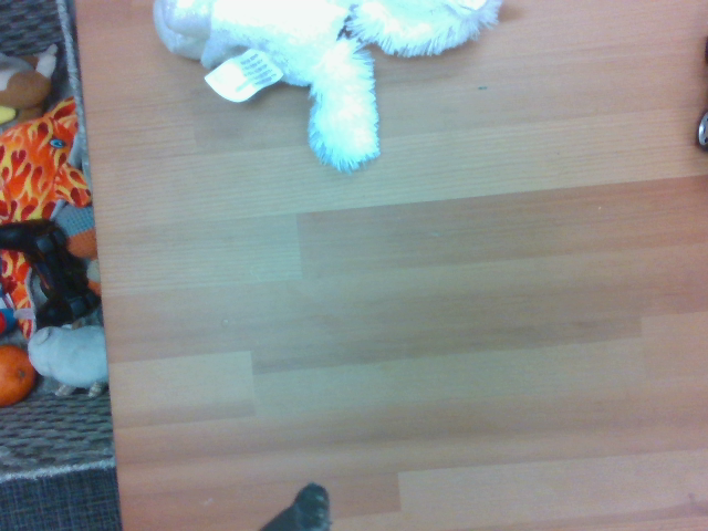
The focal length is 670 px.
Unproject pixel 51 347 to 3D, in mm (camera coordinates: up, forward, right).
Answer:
(-113, 859, -387)

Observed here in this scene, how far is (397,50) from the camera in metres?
0.46

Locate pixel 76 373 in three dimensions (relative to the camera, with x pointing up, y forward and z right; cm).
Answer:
(-14.4, 84.9, -35.1)

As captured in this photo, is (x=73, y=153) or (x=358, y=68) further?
(x=73, y=153)

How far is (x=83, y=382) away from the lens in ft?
2.79

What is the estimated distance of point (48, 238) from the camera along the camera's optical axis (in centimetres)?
84.0

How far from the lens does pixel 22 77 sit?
85.3cm

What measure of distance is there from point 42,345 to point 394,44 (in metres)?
0.64

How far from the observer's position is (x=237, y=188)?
1.533 ft

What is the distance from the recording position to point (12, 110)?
87.6cm

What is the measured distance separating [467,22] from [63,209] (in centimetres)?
61.8

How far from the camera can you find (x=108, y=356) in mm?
466

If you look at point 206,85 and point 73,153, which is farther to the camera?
point 73,153

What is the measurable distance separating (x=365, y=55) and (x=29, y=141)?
0.57 meters

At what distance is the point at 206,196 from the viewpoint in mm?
468

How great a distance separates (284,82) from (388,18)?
0.08 meters

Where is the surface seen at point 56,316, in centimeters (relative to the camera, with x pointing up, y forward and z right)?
(-7.7, 88.8, -39.3)

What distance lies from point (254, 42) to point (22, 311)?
63.1 cm

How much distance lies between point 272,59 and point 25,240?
54.1cm

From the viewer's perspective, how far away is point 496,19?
18.28 inches
